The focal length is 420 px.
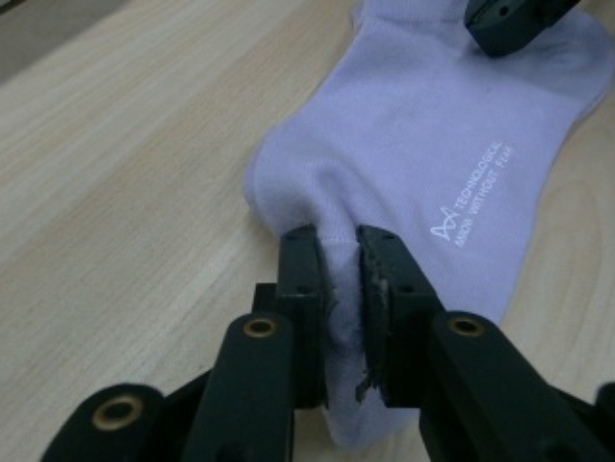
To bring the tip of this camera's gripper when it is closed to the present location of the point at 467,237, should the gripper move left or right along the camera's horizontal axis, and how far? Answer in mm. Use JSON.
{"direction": "right", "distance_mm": 33}

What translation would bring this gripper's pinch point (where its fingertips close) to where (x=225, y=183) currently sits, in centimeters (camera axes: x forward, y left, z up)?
(1.8, 3.4, 2.2)

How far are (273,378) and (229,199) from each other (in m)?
0.080

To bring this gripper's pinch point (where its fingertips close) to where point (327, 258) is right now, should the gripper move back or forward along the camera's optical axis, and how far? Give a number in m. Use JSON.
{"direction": "back", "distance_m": 0.019}

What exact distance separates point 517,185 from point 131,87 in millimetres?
132

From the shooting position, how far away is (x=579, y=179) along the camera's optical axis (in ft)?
0.474

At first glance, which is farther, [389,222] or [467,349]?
[389,222]

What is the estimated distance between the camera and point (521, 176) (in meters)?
0.127

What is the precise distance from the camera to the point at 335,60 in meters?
0.161

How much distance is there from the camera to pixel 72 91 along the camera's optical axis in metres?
0.144

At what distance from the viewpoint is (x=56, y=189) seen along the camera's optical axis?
126mm

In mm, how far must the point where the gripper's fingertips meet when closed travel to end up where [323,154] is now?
29

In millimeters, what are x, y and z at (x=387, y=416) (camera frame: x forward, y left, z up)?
(85, -16, -38)

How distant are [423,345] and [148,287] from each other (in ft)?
0.249

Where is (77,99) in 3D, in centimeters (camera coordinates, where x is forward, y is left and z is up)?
(14.3, 7.9, 4.5)

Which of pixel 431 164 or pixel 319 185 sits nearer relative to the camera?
pixel 319 185

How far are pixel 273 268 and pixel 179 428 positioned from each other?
59 mm

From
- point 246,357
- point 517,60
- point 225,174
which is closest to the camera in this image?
point 246,357

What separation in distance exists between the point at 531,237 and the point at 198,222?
100mm

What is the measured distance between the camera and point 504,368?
0.188 feet

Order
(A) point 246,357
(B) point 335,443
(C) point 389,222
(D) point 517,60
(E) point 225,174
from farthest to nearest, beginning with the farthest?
(D) point 517,60 > (E) point 225,174 > (C) point 389,222 > (B) point 335,443 > (A) point 246,357

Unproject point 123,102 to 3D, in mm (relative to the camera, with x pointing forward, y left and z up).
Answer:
(144, 64, 44)

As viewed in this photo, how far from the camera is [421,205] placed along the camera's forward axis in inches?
4.50

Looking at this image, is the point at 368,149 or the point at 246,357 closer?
the point at 246,357

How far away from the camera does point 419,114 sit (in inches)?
5.46

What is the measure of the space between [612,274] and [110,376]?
14.7 cm

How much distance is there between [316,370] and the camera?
0.241ft
